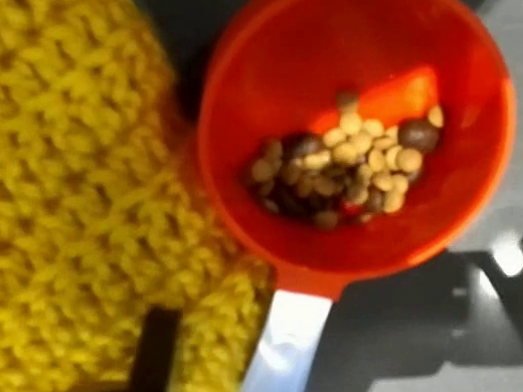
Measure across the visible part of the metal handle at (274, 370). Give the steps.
Real size ≈ 1.4 cm
Edges: (251, 361), (306, 383)
Size in the image = √((306 - 251)² + (383 - 361)²) = 59 px
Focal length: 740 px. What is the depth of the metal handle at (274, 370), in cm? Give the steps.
Distance = focal length · real size / size in the image = 740 · 1.4 / 59 = 17.6 cm
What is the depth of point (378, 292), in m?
0.190
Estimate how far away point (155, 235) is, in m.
0.149
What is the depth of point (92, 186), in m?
0.149
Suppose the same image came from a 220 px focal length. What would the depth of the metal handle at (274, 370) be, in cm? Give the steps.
Distance = focal length · real size / size in the image = 220 · 1.4 / 59 = 5.2 cm
